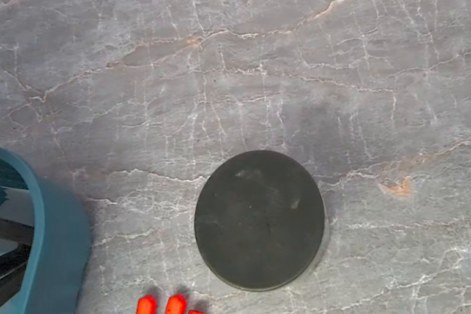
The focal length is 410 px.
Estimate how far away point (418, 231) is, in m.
0.26
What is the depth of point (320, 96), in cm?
28.7
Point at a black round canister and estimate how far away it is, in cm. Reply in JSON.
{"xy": [259, 228], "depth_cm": 21.1}
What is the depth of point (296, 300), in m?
0.26
